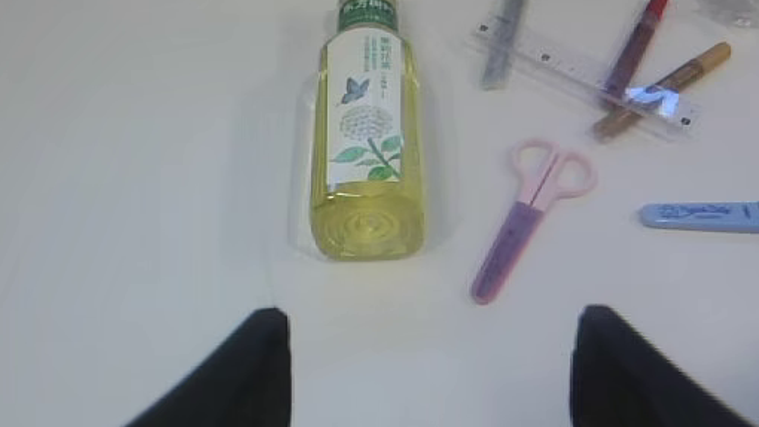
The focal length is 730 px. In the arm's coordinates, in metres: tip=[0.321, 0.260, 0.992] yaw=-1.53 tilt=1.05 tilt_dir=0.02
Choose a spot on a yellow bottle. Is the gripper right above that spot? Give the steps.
Yellow bottle: at (365, 137)
Where the gripper would land: below the picture
Error right in the picture ≈ -0.025 m
Error up in the picture ≈ 0.205 m
Picture right, in the arm's axes = (cos(yaw), sin(yaw)) = (cos(-1.53), sin(-1.53)) = (0.041, -0.999)
Picture up, in the arm's axes = (-sin(yaw), cos(yaw)) = (0.999, 0.041)
Move = error right × picture right + error up × picture up = -0.025 × (0.041, -0.999) + 0.205 × (0.999, 0.041) = (0.204, 0.033) m
Goal = tip + move = (0.321, 0.260) + (0.204, 0.033) = (0.525, 0.293) m
Length of the move = √(0.204² + 0.033²) = 0.207 m
Lined up (within 0.02 m)? 0.207 ≥ 0.02, so no
